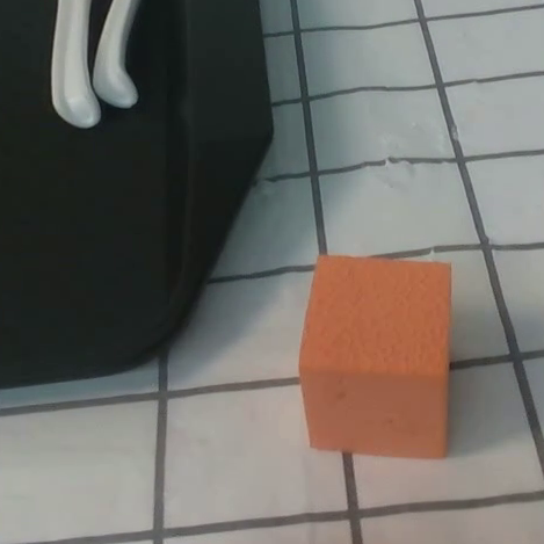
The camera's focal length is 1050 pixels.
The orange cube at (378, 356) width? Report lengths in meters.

Around 0.032 meters.

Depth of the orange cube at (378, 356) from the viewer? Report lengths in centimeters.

Around 22.8 centimeters.

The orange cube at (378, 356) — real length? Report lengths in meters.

Around 0.047 meters.

